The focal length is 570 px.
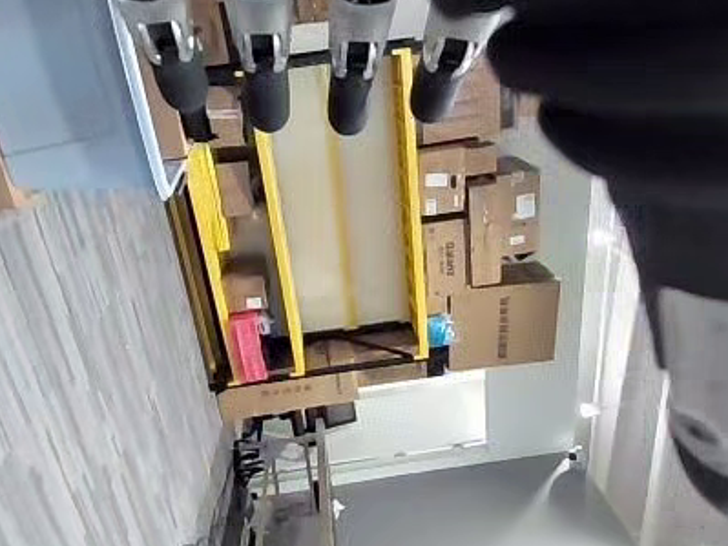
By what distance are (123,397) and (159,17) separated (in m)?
1.963

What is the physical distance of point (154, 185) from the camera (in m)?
1.110

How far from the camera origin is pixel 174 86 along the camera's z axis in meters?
0.183

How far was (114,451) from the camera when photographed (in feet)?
5.733

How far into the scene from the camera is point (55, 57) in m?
0.999

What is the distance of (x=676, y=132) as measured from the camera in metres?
0.077

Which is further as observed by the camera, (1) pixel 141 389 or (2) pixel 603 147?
(1) pixel 141 389

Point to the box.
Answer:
(41, 72)

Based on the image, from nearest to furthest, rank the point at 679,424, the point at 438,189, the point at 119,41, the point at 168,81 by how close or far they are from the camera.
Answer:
the point at 679,424 → the point at 168,81 → the point at 119,41 → the point at 438,189

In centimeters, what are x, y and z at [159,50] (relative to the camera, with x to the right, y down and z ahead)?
(-5.3, -5.8, 14.3)

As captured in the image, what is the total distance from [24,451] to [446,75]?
1.422m

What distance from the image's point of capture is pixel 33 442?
4.238ft

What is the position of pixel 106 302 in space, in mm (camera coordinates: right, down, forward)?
(-863, 99, 1824)

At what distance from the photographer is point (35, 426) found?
1311 millimetres

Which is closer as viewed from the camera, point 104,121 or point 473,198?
point 104,121

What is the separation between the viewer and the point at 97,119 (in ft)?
3.438

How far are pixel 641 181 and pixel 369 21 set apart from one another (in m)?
0.092

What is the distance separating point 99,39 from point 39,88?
15.6 cm
